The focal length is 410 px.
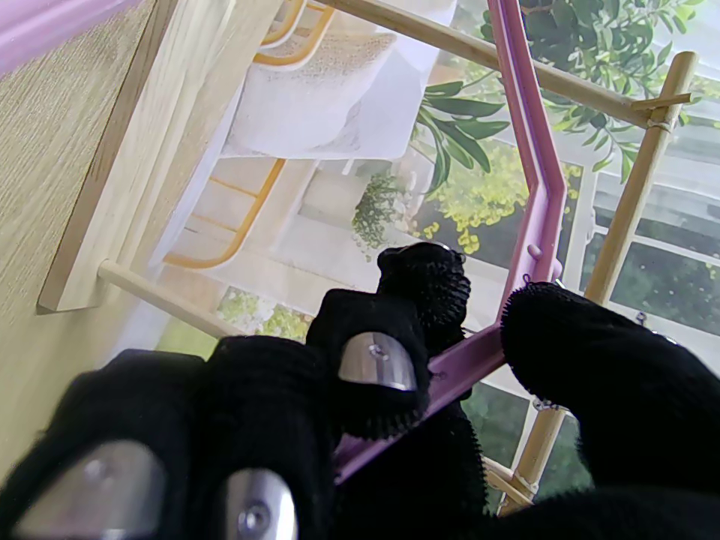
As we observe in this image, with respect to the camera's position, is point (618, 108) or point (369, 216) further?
point (369, 216)

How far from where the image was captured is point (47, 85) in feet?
0.710

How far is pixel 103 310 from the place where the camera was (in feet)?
1.181

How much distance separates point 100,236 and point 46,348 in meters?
0.099

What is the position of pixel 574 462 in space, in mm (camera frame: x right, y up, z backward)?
(224, -202, -440)

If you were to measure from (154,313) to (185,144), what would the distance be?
0.197m

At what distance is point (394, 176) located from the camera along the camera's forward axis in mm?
508

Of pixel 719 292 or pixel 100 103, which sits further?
pixel 719 292

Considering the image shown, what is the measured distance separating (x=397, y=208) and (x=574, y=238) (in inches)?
8.32

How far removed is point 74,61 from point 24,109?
43 mm

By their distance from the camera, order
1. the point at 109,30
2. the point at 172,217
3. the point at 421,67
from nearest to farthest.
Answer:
the point at 109,30 → the point at 172,217 → the point at 421,67

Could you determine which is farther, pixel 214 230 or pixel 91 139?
pixel 214 230

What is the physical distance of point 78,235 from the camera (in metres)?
0.275

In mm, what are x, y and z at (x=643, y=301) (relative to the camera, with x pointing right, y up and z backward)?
(326, -37, -489)

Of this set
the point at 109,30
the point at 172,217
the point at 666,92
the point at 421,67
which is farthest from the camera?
the point at 421,67

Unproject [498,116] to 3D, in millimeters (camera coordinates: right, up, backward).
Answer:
(178, 198, -541)

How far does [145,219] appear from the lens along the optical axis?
34.3 cm

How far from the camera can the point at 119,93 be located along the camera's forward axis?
0.271 m

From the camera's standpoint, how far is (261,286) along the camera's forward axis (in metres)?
0.468

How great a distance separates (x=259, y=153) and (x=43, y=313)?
11.61 inches

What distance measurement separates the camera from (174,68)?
29.7cm

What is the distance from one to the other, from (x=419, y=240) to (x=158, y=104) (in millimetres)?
311

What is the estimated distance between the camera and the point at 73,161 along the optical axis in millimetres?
256
